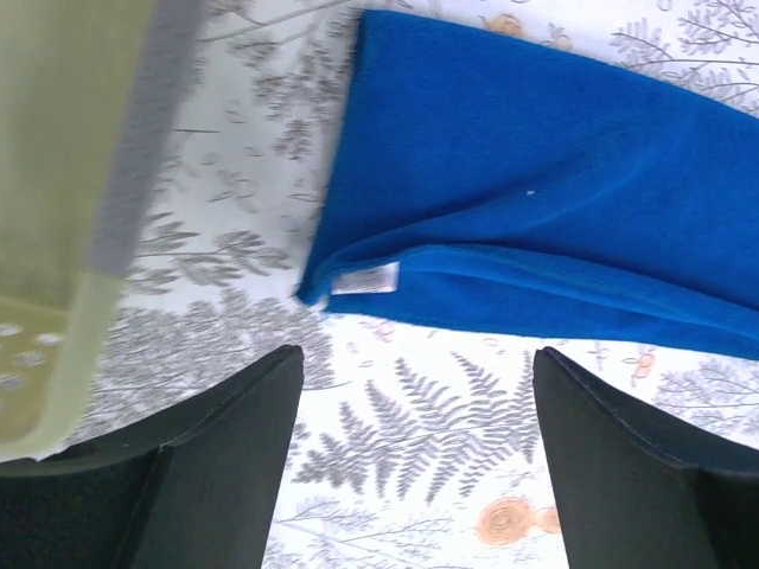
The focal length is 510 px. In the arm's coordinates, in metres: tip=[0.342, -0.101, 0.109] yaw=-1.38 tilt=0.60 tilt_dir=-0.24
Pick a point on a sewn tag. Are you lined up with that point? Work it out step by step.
Sewn tag: pixel (372, 281)
Going straight down, the gripper lands at: (364, 266)
Error right in the picture ≈ 0.004 m
Error up in the picture ≈ -0.010 m
Picture right, in the arm's axes = (cos(yaw), sin(yaw)) = (cos(-1.38), sin(-1.38)) = (0.190, -0.982)
Picture up, in the arm's axes = (-sin(yaw), cos(yaw)) = (0.982, 0.190)
Move = error right × picture right + error up × picture up = 0.004 × (0.190, -0.982) + (-0.010) × (0.982, 0.190) = (-0.009, -0.006) m
Goal = tip + move = (0.342, -0.101) + (-0.009, -0.006) = (0.333, -0.107) m
Distance to move = √((-0.009)² + (-0.006)²) = 0.011 m
Lined up (within 0.02 m)? 0.011 < 0.02, so yes
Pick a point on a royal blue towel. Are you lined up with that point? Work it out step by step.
Royal blue towel: pixel (585, 206)
Going straight down, the gripper lands at: (364, 266)
Error right in the picture ≈ 0.114 m
Error up in the picture ≈ 0.022 m
Picture right, in the arm's axes = (cos(yaw), sin(yaw)) = (cos(-1.38), sin(-1.38)) = (0.190, -0.982)
Picture up, in the arm's axes = (-sin(yaw), cos(yaw)) = (0.982, 0.190)
Move = error right × picture right + error up × picture up = 0.114 × (0.190, -0.982) + 0.022 × (0.982, 0.190) = (0.043, -0.108) m
Goal = tip + move = (0.342, -0.101) + (0.043, -0.108) = (0.385, -0.209) m
Distance to move = √(0.043² + (-0.108)²) = 0.116 m
Lined up (within 0.02 m)? 0.116 ≥ 0.02, so no
